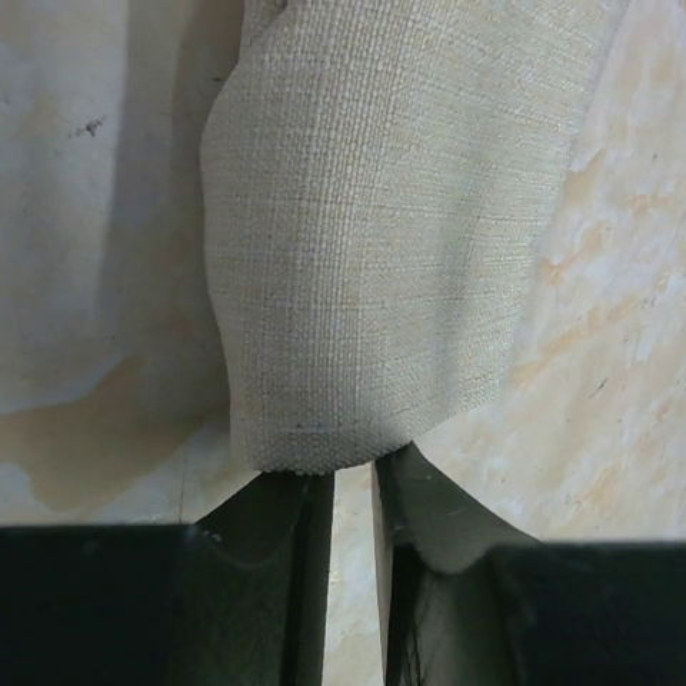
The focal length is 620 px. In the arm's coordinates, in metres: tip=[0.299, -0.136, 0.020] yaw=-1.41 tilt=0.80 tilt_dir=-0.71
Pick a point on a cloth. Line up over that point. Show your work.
Cloth: pixel (399, 107)
Spot straight below the gripper: (336, 412)
Gap right in the picture ≈ -0.011 m, after correcting for the viewing angle (in raw pixels, the point is right of the landing spot)
Gap up in the picture ≈ 0.072 m
Picture right, in the arm's axes = (cos(yaw), sin(yaw)) = (cos(-1.41), sin(-1.41)) = (0.160, -0.987)
Picture up, in the arm's axes = (-sin(yaw), cos(yaw)) = (0.987, 0.160)
Move = gap right × picture right + gap up × picture up = -0.011 × (0.160, -0.987) + 0.072 × (0.987, 0.160) = (0.069, 0.022) m
New position = tip + move = (0.299, -0.136) + (0.069, 0.022) = (0.368, -0.114) m
Length of the move = √(0.069² + 0.022²) = 0.072 m
Already lined up (within 0.02 m)? 0.072 ≥ 0.02, so no
